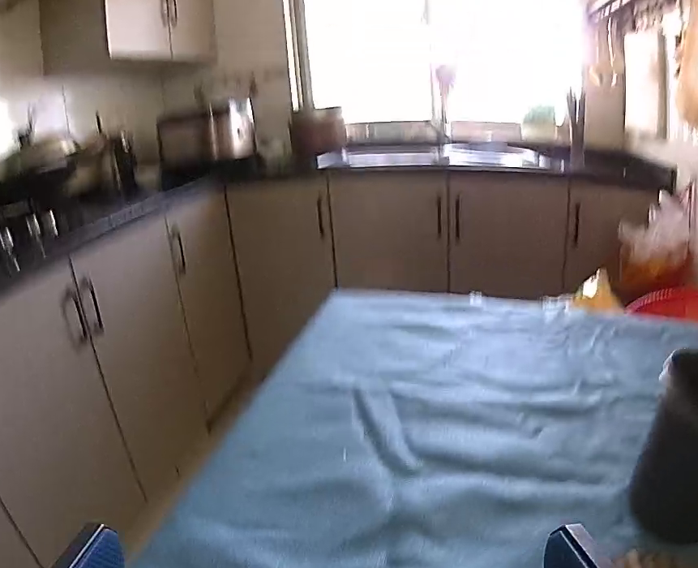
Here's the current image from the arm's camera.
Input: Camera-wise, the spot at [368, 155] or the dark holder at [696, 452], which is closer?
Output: The dark holder at [696, 452]
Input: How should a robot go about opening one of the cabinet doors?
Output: Grip its dark vertical handle firmly and pull the door outward slowly.
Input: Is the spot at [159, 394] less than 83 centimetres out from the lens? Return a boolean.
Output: False
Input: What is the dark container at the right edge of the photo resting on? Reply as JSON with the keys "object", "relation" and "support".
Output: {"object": "dark container", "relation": "on", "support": "table with a blue cover"}
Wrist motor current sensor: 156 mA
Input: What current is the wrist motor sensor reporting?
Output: 156 mA
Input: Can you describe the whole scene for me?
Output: This is a kitchen with light-coloured cabinets, dark countertops and a sink below a bright window. A table with a wrinkled blue cover fills the foreground, and pots and other kitchen items stand on the counter to the left. The picture is somewhat blurry.
